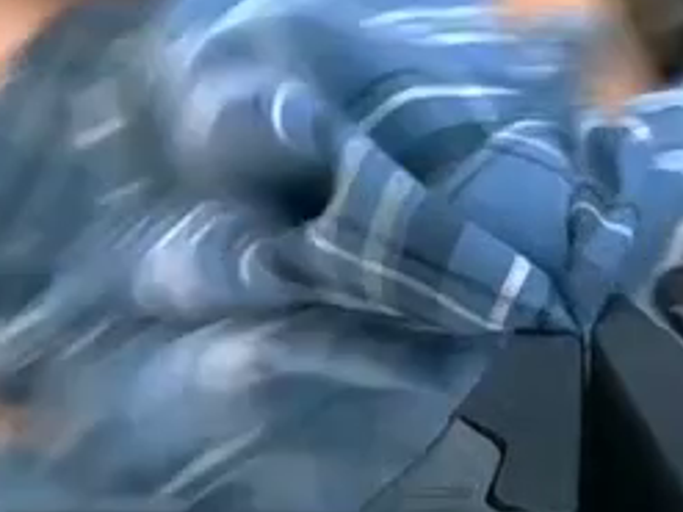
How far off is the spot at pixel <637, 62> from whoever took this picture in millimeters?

Estimated at 386 mm.

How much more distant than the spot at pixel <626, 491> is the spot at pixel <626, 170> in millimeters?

49 mm farther.

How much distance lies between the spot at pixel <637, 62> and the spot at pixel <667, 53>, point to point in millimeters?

It's about 30 mm.

